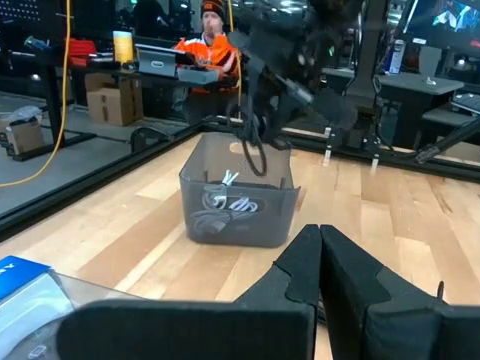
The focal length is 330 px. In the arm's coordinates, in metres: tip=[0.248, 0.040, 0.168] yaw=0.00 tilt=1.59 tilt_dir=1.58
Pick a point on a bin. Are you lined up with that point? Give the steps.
Bin: at (236, 204)
Spot straight below the gripper: below the image
Error right in the image ≈ -0.058 m
Error up in the image ≈ 0.245 m
Image right, in the arm's axes = (cos(yaw), sin(yaw)) = (cos(0.00), sin(0.00)) = (1.000, 0.000)
Image up, in the arm's axes = (-sin(yaw), cos(yaw)) = (0.000, 1.000)
Move = error right × image right + error up × image up = -0.058 × (1.000, 0.000) + 0.245 × (0.000, 1.000) = (-0.058, 0.245) m
Goal = tip + move = (0.248, 0.040) + (-0.058, 0.245) = (0.190, 0.285) m
Length of the move = √((-0.058)² + 0.245²) = 0.252 m
Lined up (within 0.02 m)? 0.252 ≥ 0.02, so no
